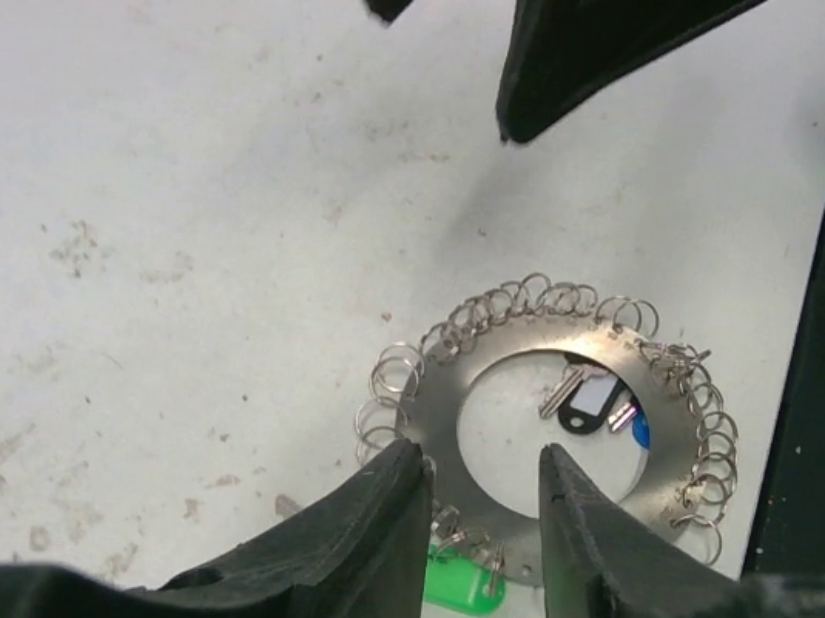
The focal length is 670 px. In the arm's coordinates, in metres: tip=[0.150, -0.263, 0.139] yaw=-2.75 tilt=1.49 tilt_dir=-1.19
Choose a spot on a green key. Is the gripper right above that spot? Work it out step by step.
Green key: at (458, 581)
Where the gripper would land: (446, 610)
Gap right in the image ~ 0.004 m
Gap up in the image ~ 0.011 m
Image right, in the arm's axes = (cos(yaw), sin(yaw)) = (cos(-2.75), sin(-2.75)) = (-0.924, -0.382)
Image up, in the arm's axes = (-sin(yaw), cos(yaw)) = (0.382, -0.924)
Move = gap right * image right + gap up * image up = 0.004 * (-0.924, -0.382) + 0.011 * (0.382, -0.924) = (0.001, -0.012) m
Target = tip + move = (0.150, -0.263) + (0.001, -0.012) = (0.151, -0.275) m
Distance to move = sqrt(0.001**2 + (-0.012)**2) = 0.012 m
Lined up (within 0.02 m)? 0.012 < 0.02, so yes
